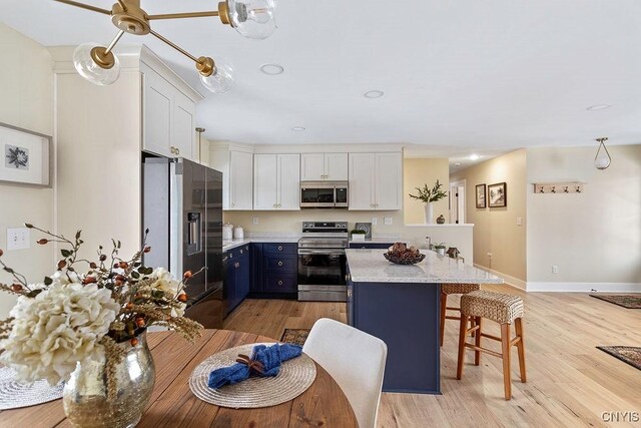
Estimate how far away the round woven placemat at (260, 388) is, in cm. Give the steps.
Endpoints: (190, 375), (317, 375)
Actual span ≈ 37.3 cm
Apparent span = 317 - 190 = 127 px
Focal length ≈ 300 px
Distance from the camera = focal length * actual span / apparent span = 300 * 37.3 / 127 = 88.1 cm
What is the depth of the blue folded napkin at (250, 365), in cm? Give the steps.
Endpoints: (209, 373), (302, 353)
Actual span ≈ 30.4 cm
Apparent span = sqrt((302 - 209)^2 + (373 - 353)^2) = 95 px
Distance from the camera = focal length * actual span / apparent span = 300 * 30.4 / 95 = 96.0 cm
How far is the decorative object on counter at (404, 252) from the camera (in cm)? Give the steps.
Endpoints: (388, 247), (421, 261)
Actual span ≈ 27.3 cm
Apparent span = sqrt((421 - 388)^2 + (261 - 247)^2) = 36 px
Distance from the camera = focal length * actual span / apparent span = 300 * 27.3 / 36 = 227.5 cm
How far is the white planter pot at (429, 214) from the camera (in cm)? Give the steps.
Endpoints: (428, 202), (429, 224)
Actual span ≈ 35.2 cm
Apparent span = sqrt((429 - 428)^2 + (224 - 202)^2) = 22 px
Distance from the camera = focal length * actual span / apparent span = 300 * 35.2 / 22 = 480.0 cm
